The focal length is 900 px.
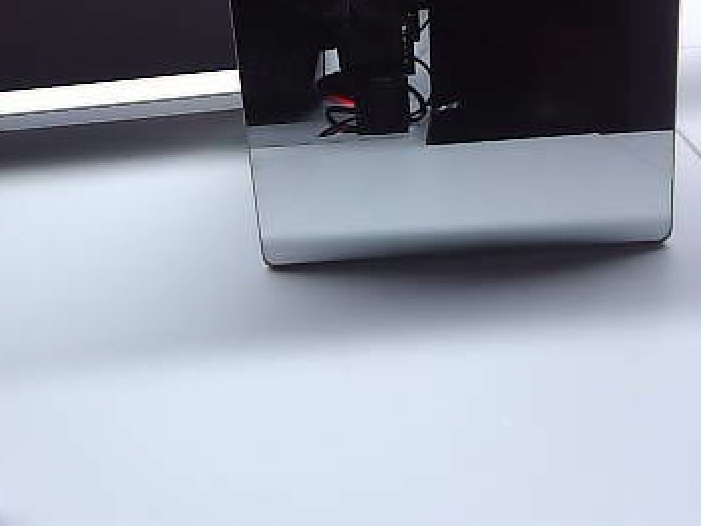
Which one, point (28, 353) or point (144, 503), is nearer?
point (144, 503)

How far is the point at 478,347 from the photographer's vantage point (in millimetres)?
390

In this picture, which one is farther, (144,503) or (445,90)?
(445,90)

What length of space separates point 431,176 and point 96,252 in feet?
0.620

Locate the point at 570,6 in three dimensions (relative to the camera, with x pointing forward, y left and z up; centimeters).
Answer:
(39.7, -9.5, 11.1)

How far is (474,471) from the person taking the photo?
327 millimetres

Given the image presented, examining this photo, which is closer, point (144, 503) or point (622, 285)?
point (144, 503)

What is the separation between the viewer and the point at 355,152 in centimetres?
42.9

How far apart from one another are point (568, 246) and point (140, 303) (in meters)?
0.211

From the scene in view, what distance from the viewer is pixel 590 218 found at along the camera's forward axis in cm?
44.2

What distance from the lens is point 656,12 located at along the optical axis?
0.400 m

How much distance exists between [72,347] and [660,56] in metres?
0.295

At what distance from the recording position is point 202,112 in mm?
661

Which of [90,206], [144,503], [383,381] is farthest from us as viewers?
[90,206]

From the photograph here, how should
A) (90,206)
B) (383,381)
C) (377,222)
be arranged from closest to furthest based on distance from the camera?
(383,381) < (377,222) < (90,206)

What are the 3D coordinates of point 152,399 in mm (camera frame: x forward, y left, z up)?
(374, 82, -57)

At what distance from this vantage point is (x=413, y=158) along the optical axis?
43.0cm

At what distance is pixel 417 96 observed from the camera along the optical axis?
41.6 cm

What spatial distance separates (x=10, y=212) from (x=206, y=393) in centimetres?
23.6

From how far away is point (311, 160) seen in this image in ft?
1.413

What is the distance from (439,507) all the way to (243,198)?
0.864 feet

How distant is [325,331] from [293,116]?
101 millimetres

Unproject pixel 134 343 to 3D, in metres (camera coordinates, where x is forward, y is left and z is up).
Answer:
(0.410, 0.099, -0.037)
